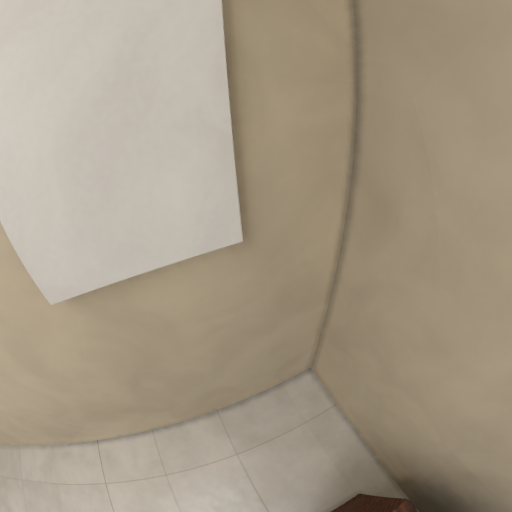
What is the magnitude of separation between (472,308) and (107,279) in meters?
0.945

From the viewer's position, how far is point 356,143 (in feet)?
2.106

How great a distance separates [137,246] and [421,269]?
30.16 inches

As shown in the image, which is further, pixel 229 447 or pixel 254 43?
pixel 229 447

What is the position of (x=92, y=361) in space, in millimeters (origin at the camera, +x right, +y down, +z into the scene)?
(-617, 398, 660)

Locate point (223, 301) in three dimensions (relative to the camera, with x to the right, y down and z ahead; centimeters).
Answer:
(-11.1, 15.6, 77.8)

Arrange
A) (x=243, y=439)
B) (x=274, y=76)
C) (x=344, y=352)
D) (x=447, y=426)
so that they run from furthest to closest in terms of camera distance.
1. (x=243, y=439)
2. (x=344, y=352)
3. (x=447, y=426)
4. (x=274, y=76)

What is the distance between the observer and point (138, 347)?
723mm

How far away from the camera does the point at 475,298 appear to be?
1.312 ft

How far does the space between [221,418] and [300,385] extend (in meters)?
0.603

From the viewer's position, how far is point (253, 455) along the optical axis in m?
1.075

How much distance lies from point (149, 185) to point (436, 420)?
1202mm

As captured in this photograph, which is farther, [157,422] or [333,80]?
[157,422]

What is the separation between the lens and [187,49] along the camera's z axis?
303 millimetres

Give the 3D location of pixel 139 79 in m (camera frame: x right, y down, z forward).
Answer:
(-0.215, -0.325, 0.302)

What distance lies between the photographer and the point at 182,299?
69.5 centimetres

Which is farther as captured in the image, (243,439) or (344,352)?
(243,439)

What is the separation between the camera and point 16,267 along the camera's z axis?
1.252ft

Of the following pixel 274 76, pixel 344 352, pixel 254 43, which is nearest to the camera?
pixel 254 43

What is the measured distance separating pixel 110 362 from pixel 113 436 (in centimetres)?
105.2

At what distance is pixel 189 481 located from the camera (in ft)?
2.990

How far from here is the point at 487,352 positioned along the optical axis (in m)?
0.363

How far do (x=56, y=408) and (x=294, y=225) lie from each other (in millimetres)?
1476
